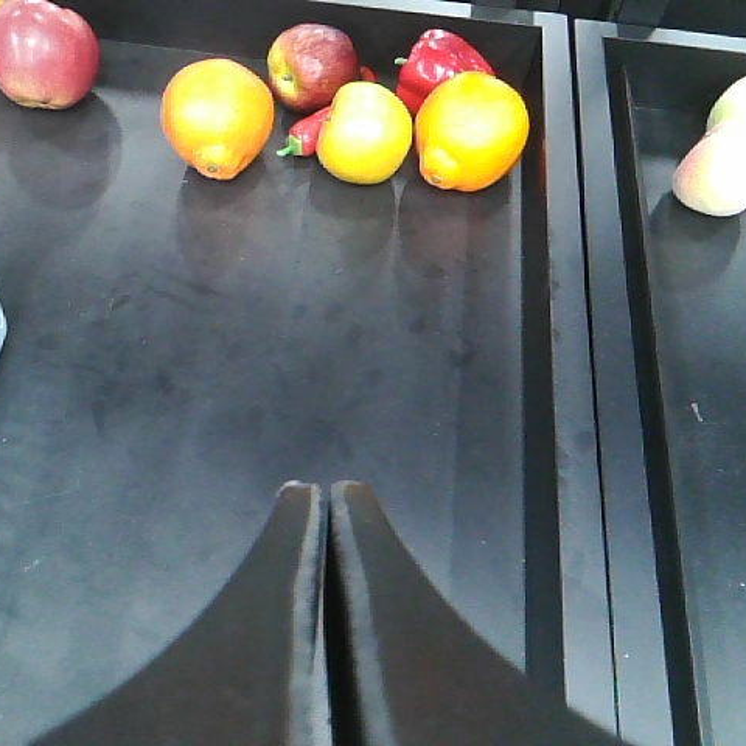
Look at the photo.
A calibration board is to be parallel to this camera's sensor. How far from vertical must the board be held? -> approximately 56 deg
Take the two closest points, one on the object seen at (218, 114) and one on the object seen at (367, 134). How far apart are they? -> approximately 4.0 cm
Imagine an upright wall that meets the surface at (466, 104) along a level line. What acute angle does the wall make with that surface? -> approximately 64 deg
